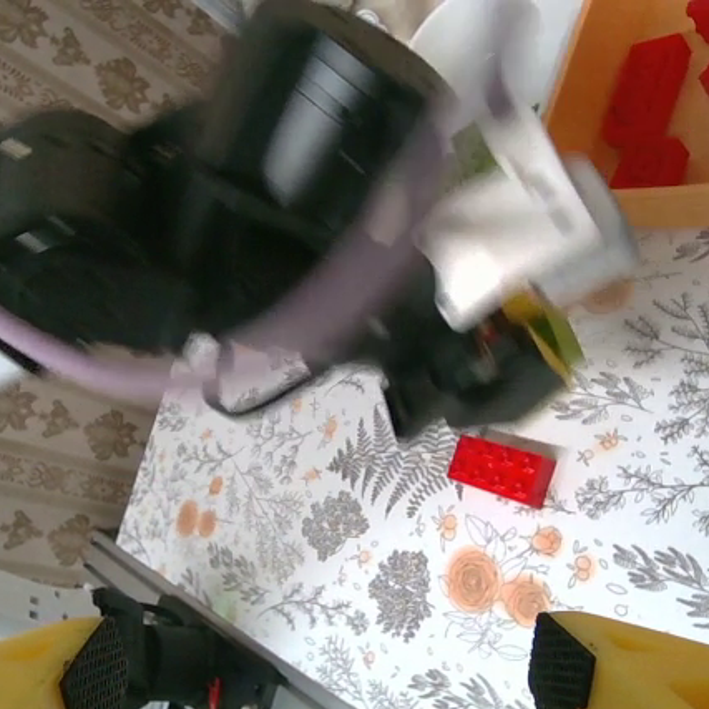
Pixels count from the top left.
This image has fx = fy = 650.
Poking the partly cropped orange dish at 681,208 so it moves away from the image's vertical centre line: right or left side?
Left.

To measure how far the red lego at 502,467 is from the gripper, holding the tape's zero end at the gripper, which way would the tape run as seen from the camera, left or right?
Right.

